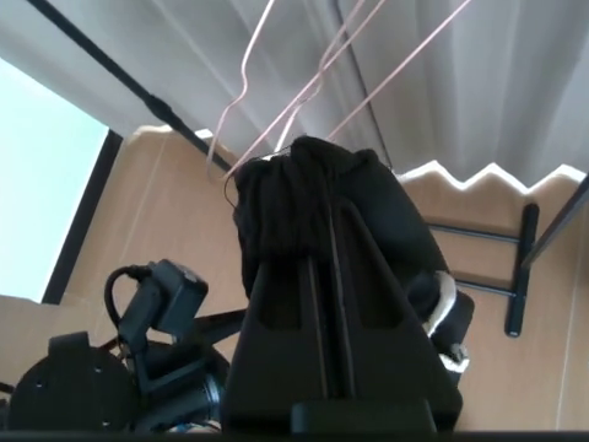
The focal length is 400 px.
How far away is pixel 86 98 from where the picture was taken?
63.17 inches

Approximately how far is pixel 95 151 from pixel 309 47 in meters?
1.36

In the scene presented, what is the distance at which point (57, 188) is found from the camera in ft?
5.56

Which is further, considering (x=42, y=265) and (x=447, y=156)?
(x=42, y=265)

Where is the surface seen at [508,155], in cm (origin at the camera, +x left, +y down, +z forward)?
(-62.8, -19.2, 117.8)

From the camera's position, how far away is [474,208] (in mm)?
1309

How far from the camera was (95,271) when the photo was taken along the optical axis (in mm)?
1772

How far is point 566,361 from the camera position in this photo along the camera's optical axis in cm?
109.4

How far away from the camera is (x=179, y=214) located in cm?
173.2

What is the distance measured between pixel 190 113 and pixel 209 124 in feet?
0.26

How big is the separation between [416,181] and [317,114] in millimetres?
482

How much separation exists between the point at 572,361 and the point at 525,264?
0.29 metres

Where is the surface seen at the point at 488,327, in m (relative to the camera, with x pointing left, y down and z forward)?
(-0.576, 0.314, 1.186)

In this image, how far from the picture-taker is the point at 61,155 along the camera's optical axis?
170.0 cm

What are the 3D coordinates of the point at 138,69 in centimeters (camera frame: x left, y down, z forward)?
(46.0, -44.6, 116.0)

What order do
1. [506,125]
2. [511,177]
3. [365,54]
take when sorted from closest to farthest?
[365,54] → [506,125] → [511,177]

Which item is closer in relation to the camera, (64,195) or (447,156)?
(447,156)

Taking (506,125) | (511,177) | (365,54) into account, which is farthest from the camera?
(511,177)

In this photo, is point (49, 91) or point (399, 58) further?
point (49, 91)

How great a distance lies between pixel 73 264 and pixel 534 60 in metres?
1.89

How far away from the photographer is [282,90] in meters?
1.08

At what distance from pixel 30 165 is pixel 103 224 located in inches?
16.10

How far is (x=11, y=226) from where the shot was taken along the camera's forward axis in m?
1.54
